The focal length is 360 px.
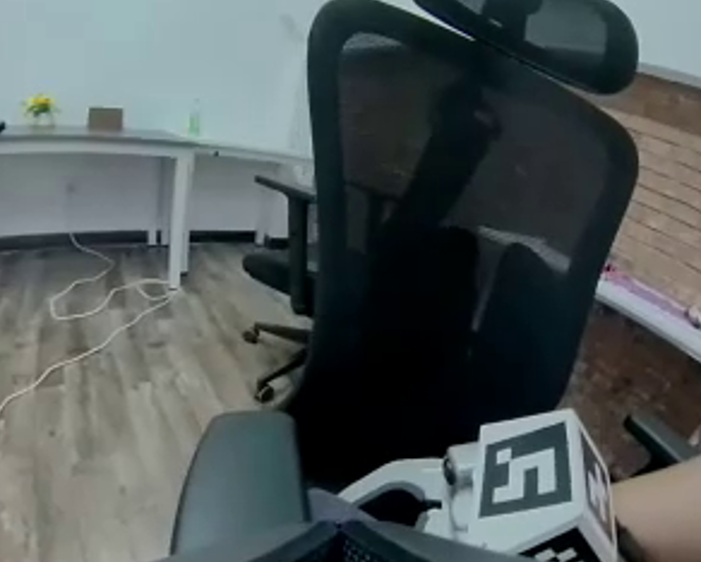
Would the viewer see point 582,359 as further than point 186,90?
No

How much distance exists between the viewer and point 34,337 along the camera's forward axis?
3.711 feet

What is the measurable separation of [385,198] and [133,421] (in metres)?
1.018

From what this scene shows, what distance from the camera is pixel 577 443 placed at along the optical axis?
159 millimetres

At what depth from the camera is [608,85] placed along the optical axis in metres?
0.450

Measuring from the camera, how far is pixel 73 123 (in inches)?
65.99

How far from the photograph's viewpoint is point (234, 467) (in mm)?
219

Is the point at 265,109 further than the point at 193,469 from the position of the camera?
Yes

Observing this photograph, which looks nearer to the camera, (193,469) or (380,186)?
(193,469)

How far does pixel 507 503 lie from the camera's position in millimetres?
155

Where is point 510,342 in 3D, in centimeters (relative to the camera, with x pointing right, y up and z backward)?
(22.5, -8.1, -48.2)

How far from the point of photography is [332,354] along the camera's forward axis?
0.412 m

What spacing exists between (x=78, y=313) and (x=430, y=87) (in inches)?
64.58

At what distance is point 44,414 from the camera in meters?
0.842

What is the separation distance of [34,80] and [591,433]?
3093mm

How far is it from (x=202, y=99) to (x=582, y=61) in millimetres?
2169

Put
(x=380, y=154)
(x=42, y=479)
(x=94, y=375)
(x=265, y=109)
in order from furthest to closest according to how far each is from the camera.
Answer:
(x=265, y=109)
(x=94, y=375)
(x=42, y=479)
(x=380, y=154)

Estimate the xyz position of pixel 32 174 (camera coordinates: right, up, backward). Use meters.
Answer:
(-1.797, 0.686, -1.665)

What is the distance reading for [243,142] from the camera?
2300 millimetres

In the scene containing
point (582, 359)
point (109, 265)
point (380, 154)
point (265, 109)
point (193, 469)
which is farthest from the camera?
point (265, 109)

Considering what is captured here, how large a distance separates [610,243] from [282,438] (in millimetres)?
551

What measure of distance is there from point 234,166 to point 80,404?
1.914 meters

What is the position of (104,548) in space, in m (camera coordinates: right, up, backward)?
(-0.557, -0.583, -0.571)
